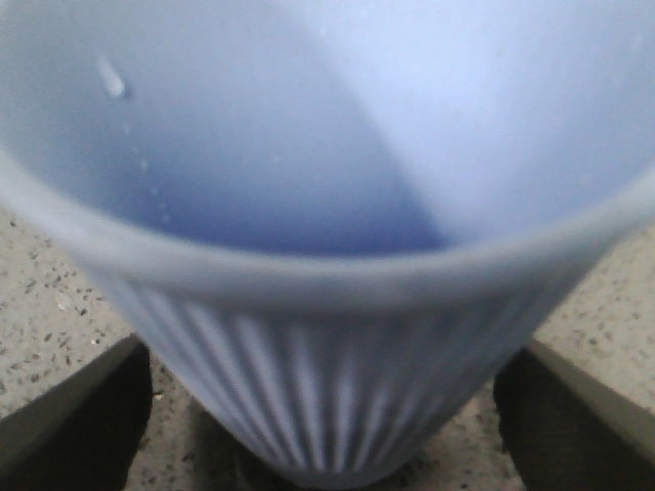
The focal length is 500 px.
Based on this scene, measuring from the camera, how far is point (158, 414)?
0.137 meters

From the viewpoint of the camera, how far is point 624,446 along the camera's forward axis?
0.070 metres

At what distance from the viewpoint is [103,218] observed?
94mm

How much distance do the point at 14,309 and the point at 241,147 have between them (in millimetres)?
102

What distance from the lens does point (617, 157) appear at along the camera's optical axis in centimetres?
8.4

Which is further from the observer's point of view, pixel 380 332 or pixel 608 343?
pixel 608 343

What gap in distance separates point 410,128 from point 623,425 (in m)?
0.068

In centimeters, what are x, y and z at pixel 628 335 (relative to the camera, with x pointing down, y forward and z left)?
(3.0, 15.3, -9.0)

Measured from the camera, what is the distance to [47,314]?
0.157 m

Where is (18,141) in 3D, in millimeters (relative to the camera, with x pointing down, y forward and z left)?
(-15, 81, 50)

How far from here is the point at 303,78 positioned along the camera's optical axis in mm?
107

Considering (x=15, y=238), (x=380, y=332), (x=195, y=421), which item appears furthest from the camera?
(x=15, y=238)

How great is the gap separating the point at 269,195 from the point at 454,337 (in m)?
0.066

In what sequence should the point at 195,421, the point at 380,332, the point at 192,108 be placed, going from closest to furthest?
the point at 380,332 < the point at 192,108 < the point at 195,421

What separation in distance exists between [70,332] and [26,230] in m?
0.051

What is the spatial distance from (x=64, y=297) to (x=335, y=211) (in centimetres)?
9.7

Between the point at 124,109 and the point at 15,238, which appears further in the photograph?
the point at 15,238

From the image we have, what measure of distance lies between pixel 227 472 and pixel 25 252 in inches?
4.17

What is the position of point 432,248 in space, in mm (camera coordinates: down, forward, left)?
(3, 123, -25)

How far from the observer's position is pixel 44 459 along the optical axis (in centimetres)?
6.9

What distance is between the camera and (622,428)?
0.072 meters

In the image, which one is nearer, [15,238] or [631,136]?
[631,136]

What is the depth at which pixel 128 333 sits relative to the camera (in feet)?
0.500
